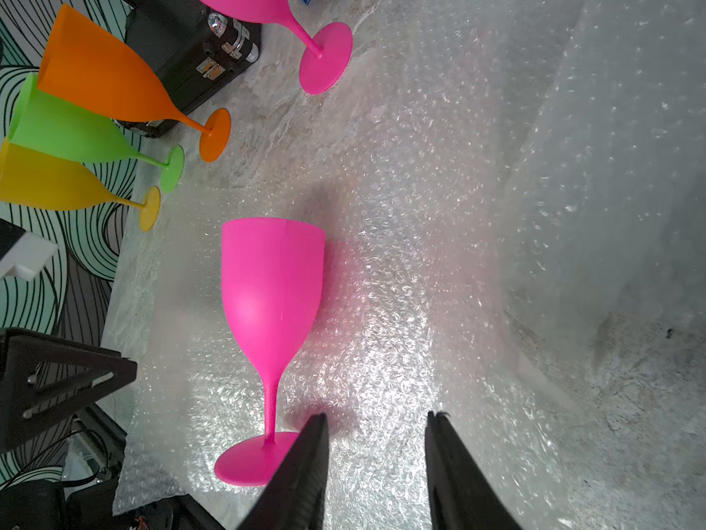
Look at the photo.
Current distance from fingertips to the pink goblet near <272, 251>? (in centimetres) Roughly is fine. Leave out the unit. 16
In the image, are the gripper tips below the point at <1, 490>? no
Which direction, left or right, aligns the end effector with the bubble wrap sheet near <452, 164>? right
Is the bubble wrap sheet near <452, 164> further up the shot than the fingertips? yes
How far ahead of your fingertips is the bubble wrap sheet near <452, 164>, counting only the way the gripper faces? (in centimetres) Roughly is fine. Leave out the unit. 16
